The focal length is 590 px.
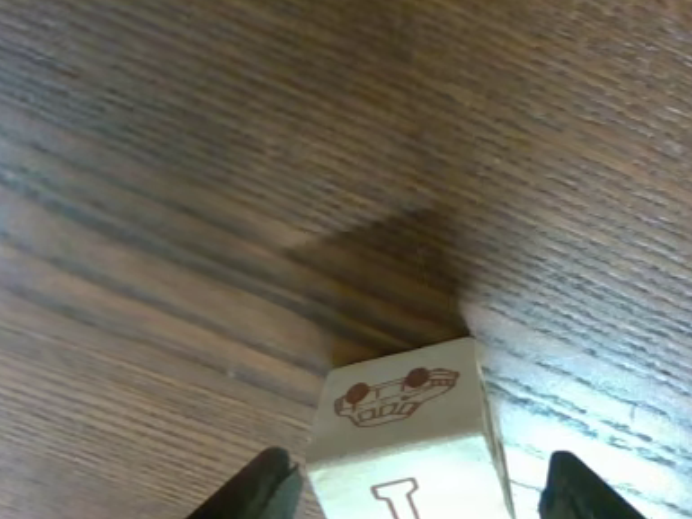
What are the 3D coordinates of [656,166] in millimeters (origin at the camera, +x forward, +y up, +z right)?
(100, 17, 57)

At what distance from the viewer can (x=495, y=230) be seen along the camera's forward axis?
0.356 feet

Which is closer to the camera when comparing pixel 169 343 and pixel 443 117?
pixel 443 117

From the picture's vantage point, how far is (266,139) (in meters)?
0.109

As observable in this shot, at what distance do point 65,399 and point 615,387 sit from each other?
11.9 cm

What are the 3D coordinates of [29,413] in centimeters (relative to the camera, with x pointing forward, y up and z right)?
(13.7, -3.4, -7.0)

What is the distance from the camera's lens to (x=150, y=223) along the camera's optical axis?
4.63 inches

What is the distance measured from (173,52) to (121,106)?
0.014 m

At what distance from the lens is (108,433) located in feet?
0.448

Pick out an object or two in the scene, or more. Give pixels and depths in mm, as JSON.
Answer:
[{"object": "lone block", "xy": [407, 471], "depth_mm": 91}]

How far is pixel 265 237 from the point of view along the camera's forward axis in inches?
4.54

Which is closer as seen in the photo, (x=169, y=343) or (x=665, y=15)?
(x=665, y=15)

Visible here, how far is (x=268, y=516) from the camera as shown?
0.082m

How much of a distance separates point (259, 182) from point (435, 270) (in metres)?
0.037

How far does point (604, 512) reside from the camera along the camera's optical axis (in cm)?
6.7

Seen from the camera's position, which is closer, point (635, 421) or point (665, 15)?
point (665, 15)

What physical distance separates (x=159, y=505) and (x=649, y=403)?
114mm

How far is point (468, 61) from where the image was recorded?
3.91 inches
